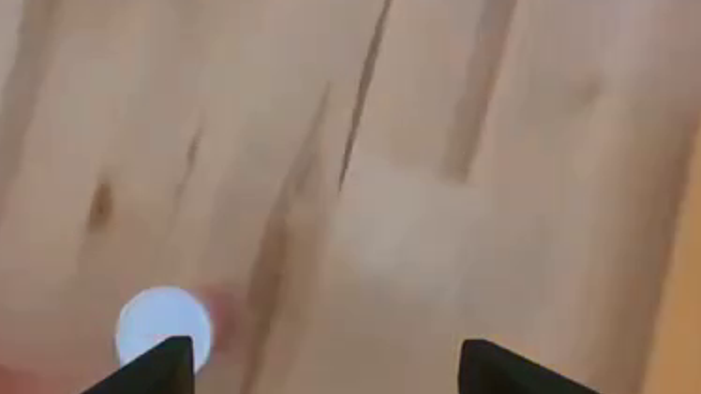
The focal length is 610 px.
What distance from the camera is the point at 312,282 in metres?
0.219

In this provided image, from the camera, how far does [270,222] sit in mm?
220

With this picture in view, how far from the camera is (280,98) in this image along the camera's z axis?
0.736ft

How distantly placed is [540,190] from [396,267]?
59mm

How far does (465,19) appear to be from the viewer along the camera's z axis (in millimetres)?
233

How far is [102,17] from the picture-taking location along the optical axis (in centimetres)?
22.1

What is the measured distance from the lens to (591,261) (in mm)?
228

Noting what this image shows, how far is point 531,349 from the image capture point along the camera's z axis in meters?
0.223

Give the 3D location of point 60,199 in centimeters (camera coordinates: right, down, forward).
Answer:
(-10.7, 0.1, 21.4)

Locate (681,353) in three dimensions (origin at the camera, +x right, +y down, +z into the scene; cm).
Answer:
(10.2, 4.9, 19.8)

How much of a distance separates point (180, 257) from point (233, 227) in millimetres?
22

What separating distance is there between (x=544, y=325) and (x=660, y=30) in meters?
0.114

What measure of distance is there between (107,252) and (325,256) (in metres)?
0.080

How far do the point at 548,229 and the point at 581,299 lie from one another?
2.8 cm

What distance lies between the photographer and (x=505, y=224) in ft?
0.744

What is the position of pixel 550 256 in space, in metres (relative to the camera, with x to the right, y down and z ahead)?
(0.071, 0.022, 0.227)

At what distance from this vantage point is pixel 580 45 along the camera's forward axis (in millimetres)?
235

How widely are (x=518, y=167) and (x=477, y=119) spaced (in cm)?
2.3
